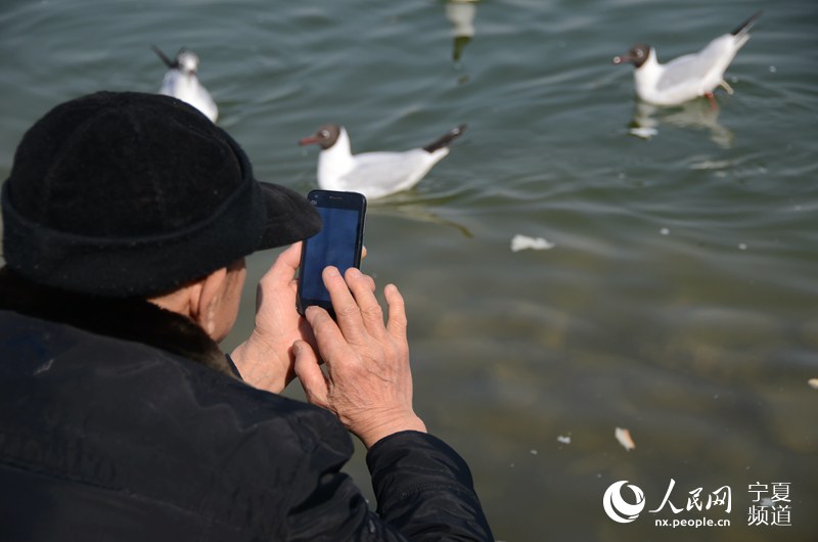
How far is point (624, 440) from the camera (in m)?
3.896
